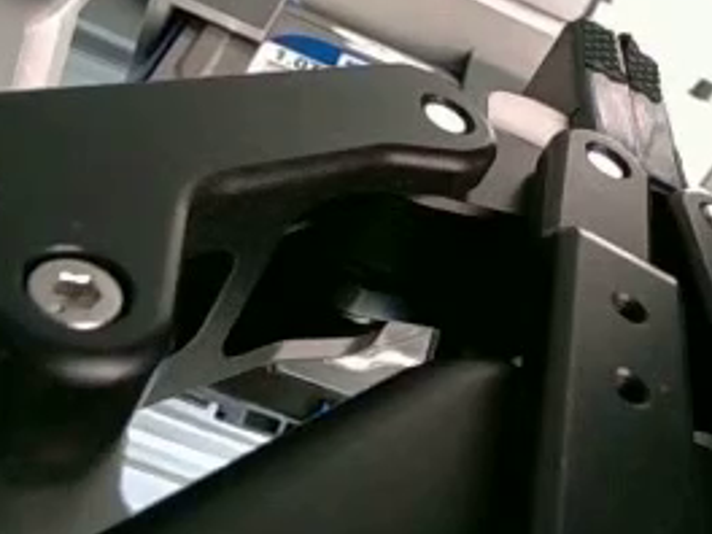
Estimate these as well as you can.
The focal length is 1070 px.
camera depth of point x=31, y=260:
7.6 cm
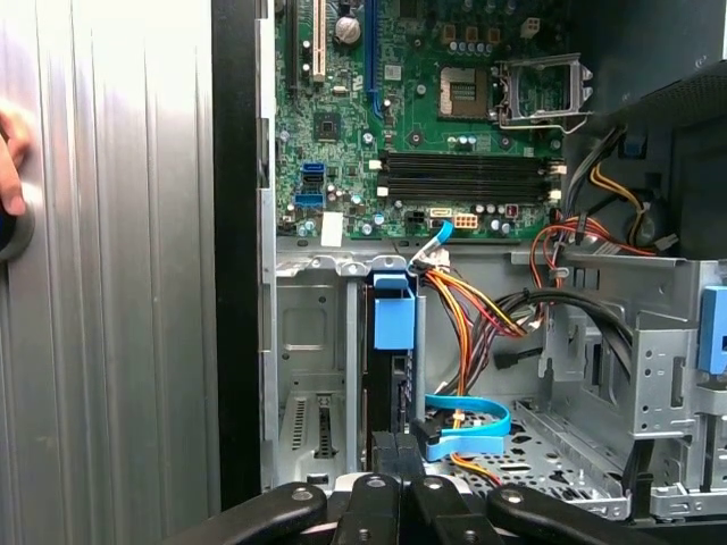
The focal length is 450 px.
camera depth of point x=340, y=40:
34.4 cm
